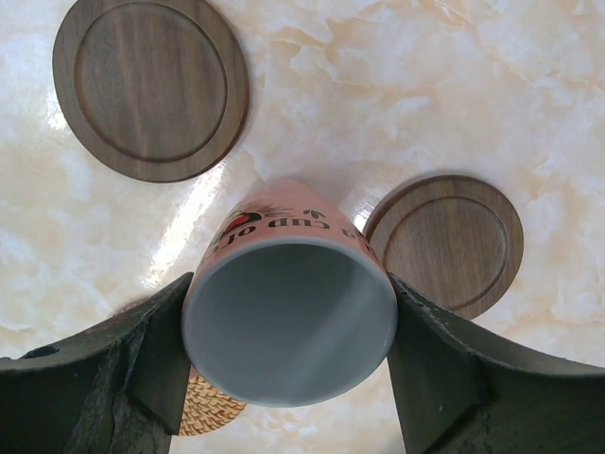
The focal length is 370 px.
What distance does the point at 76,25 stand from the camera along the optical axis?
0.16 meters

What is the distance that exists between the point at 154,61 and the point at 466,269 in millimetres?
193

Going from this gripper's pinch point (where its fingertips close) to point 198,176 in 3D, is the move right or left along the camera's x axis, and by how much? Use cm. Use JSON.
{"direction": "left", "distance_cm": 5.0}

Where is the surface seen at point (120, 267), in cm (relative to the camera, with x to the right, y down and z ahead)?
(-10.1, 2.1, 20.5)

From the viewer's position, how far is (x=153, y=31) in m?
0.16

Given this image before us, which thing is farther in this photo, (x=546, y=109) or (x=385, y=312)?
(x=546, y=109)

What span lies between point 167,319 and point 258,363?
38 millimetres

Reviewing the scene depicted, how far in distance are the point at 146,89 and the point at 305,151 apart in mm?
81

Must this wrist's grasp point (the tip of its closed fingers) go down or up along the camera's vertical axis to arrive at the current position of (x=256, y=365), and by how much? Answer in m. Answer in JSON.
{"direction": "down", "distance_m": 0.025}

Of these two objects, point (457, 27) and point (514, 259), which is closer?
point (457, 27)

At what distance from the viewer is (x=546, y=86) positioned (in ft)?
0.60

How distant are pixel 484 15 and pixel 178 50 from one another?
0.14 m

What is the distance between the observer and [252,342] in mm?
129

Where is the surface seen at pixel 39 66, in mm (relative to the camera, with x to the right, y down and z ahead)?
(-124, -77, 172)

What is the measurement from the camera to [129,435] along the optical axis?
75 mm

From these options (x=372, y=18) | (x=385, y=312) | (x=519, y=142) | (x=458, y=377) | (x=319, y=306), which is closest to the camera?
(x=458, y=377)

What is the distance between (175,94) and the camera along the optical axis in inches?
6.80

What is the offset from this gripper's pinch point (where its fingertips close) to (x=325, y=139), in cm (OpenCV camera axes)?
(1.5, -6.6, 3.8)

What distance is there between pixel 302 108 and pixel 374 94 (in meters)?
0.04

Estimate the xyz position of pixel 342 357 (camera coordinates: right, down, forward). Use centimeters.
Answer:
(1.3, 4.2, 12.1)

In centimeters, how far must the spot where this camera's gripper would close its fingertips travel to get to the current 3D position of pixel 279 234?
5.5

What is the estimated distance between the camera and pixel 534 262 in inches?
8.39

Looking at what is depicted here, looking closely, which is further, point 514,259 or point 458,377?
point 514,259

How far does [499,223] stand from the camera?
0.20 m

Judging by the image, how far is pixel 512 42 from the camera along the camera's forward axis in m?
0.17

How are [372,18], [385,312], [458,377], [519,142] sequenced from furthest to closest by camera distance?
[519,142] → [372,18] → [385,312] → [458,377]

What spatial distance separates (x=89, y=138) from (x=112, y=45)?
0.145 ft
